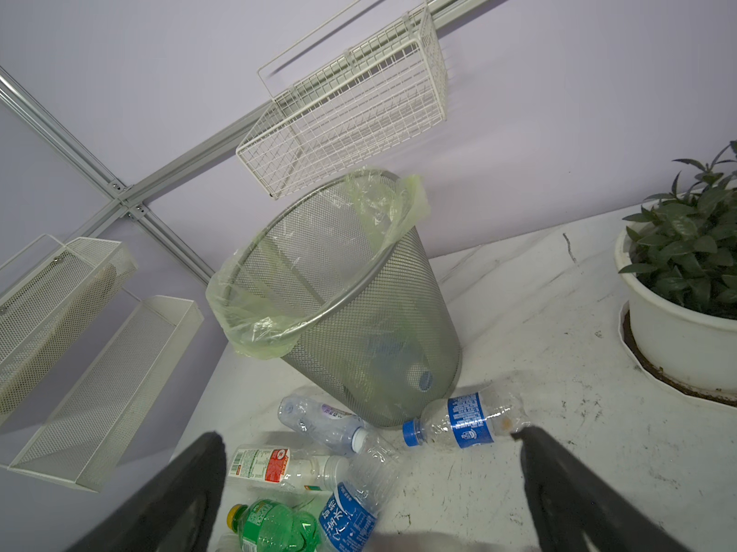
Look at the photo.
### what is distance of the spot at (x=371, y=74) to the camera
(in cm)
46.5

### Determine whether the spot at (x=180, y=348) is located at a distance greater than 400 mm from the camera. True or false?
True.

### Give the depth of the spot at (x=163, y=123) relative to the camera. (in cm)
58.5

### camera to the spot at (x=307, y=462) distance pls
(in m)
0.463

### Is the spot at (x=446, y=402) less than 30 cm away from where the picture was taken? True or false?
False.

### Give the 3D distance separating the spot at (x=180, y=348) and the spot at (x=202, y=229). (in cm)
27.8

